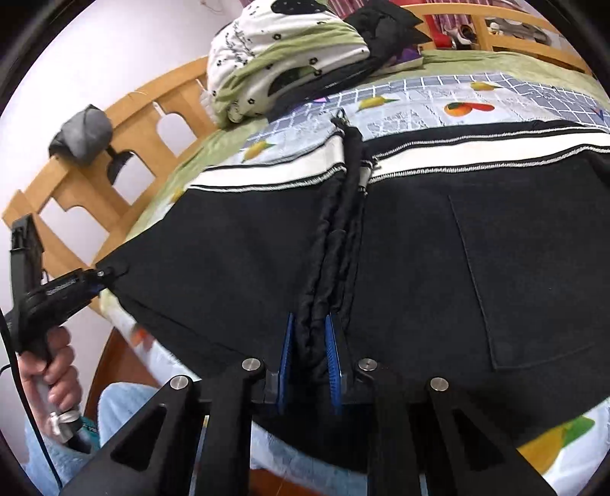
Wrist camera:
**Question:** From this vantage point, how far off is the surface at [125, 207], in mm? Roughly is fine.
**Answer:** 555 mm

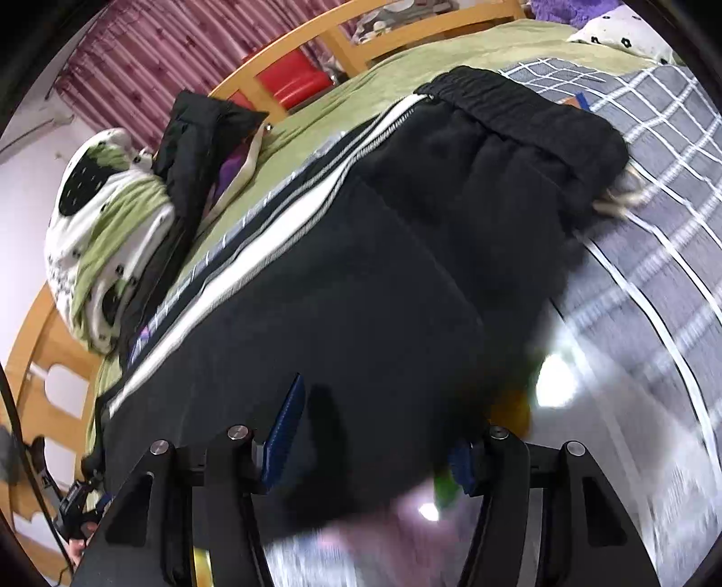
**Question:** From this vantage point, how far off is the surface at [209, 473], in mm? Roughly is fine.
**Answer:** 54 mm

